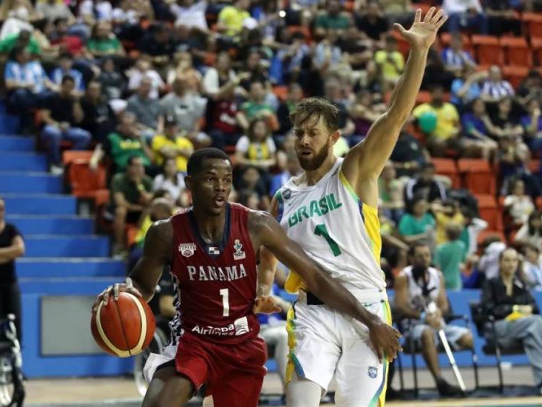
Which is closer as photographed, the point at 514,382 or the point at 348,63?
the point at 514,382

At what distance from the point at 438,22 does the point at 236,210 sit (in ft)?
4.25

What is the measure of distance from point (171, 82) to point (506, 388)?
6.27m

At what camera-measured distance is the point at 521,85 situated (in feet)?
60.4

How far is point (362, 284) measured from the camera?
5.34m

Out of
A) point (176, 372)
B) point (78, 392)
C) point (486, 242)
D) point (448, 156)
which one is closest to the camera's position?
point (176, 372)

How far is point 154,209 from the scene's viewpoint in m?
11.0

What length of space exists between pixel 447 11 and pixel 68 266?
9427mm

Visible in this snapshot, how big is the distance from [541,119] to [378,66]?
111 inches

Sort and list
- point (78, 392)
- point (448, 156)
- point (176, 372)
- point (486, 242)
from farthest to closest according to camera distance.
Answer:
point (448, 156)
point (486, 242)
point (78, 392)
point (176, 372)

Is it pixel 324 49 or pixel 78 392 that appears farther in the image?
pixel 324 49

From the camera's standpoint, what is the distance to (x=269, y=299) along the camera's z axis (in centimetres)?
525

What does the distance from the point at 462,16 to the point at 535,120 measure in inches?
117

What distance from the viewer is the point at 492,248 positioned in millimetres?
12957

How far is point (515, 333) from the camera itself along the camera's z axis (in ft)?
36.6

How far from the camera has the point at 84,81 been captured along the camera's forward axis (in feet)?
48.3

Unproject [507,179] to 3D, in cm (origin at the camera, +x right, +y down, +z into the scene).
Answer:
(327, -33, 1589)

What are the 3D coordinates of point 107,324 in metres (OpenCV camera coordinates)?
(-0.69, 0.51, 4.91)

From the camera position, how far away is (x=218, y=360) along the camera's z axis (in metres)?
5.11

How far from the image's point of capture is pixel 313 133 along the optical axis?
210 inches

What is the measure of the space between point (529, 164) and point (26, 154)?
715 cm

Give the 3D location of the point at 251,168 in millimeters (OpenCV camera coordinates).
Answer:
(-228, -402, 13192)

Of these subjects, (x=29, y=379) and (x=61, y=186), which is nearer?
(x=29, y=379)
